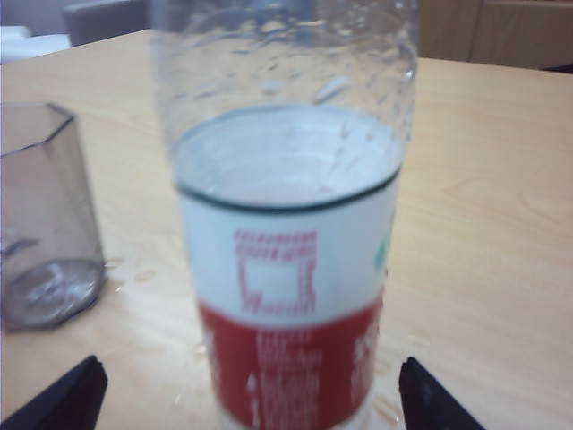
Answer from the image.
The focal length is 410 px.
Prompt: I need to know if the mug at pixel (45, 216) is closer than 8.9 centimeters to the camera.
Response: no

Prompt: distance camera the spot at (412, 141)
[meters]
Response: 0.434 meters

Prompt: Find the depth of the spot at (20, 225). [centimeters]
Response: 19.1 centimeters

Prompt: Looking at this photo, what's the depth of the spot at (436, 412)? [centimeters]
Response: 8.6 centimeters

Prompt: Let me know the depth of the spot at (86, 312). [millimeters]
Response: 234 millimeters

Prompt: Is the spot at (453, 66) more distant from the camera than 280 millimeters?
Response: yes

